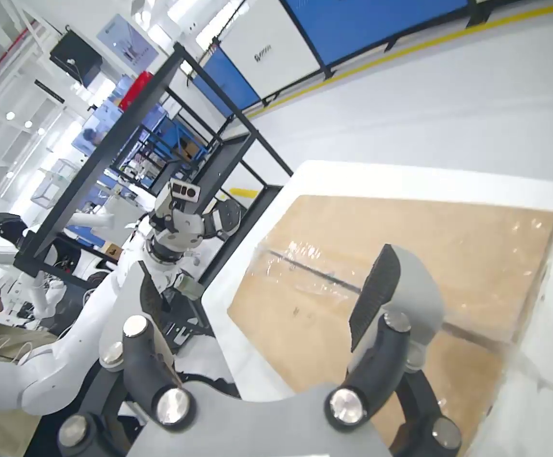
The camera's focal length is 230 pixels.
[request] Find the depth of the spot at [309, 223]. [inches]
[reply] 13.5 inches
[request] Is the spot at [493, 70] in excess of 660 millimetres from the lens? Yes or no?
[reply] yes
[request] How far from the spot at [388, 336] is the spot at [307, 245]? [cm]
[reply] 24.8 centimetres
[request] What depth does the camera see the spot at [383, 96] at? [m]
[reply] 1.805 metres
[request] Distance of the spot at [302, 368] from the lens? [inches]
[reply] 9.1 inches
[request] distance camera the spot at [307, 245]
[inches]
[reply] 12.6 inches
